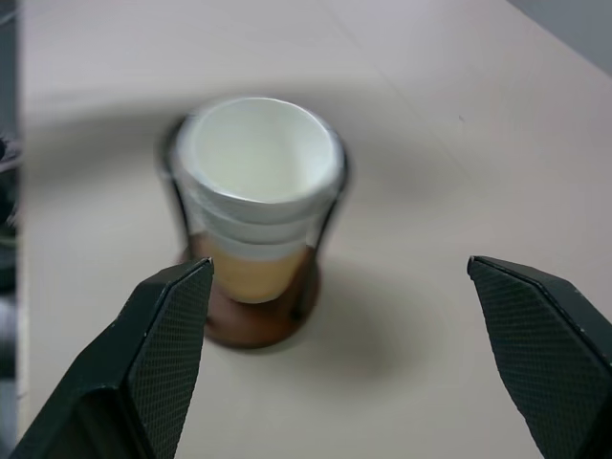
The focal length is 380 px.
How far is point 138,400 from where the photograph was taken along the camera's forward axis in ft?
0.19

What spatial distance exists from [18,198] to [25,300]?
9.9 cm

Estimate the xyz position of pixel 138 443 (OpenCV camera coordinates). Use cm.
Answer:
(-2.6, 3.5, 6.1)

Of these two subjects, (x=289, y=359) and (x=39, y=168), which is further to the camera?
(x=39, y=168)

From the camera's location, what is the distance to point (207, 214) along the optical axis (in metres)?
0.17

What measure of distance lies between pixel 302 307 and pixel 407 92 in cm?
33.3

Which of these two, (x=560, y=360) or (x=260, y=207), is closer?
(x=560, y=360)

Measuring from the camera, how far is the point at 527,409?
0.253 feet

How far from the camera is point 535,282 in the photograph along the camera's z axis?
0.08m

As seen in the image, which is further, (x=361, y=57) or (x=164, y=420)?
(x=361, y=57)

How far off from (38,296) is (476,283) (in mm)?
274

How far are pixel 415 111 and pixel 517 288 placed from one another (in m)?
0.41

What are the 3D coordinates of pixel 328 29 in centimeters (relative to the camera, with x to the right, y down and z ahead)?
(3.9, -28.7, 53.6)

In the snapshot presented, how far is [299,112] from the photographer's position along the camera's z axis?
18.0 cm

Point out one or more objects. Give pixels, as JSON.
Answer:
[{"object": "top cup", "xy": [258, 153]}]

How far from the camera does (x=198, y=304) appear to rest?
0.09m

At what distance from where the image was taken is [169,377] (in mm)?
70

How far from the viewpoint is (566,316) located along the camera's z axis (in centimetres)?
6.7
